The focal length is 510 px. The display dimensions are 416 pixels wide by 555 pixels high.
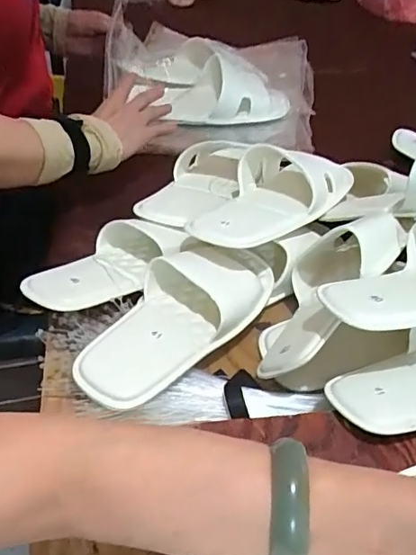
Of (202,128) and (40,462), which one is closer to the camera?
(40,462)

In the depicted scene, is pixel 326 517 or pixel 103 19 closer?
pixel 326 517

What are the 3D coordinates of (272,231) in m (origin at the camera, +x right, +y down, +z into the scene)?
(0.064, -0.045, 0.507)

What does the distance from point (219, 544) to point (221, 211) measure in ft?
1.154

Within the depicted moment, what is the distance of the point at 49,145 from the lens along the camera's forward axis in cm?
55.3

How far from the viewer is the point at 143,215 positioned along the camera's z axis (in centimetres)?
56.5

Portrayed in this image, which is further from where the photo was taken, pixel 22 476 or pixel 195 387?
pixel 195 387

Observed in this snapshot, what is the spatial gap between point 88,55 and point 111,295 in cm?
60.9

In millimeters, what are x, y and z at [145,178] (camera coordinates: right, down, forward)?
(-80, -126, 665)

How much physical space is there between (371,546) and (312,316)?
24.0 cm

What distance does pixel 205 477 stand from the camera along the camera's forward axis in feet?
0.840

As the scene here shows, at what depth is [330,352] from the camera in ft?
1.506

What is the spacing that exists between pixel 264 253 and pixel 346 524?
1.250ft

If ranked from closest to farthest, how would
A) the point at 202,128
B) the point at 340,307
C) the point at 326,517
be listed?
1. the point at 326,517
2. the point at 340,307
3. the point at 202,128

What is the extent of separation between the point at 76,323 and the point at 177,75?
1.785 feet

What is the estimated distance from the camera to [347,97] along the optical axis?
4.154ft

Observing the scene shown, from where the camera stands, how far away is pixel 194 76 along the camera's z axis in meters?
0.862

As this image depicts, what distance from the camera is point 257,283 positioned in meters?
0.505

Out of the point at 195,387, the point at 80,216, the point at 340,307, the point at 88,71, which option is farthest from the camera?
the point at 88,71

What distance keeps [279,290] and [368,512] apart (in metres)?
0.308

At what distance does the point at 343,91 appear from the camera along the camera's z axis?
4.114 feet

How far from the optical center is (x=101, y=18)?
33.95 inches

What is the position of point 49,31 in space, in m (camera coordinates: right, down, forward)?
(-0.260, -0.403, 0.874)
